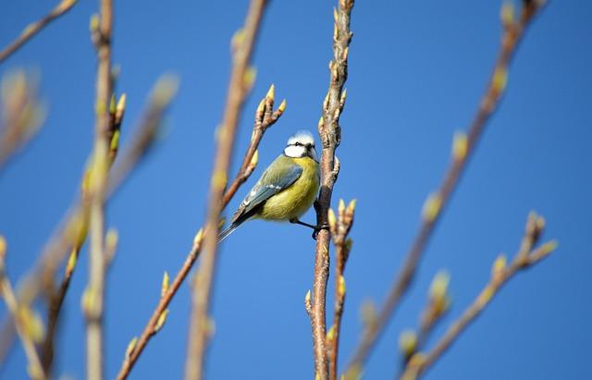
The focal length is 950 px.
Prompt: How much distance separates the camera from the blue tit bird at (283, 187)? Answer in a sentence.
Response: The blue tit bird at (283, 187) appears at a camera distance of 0.689 m.

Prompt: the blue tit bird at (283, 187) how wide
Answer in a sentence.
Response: Edge to edge, the blue tit bird at (283, 187) spans 0.057 m.

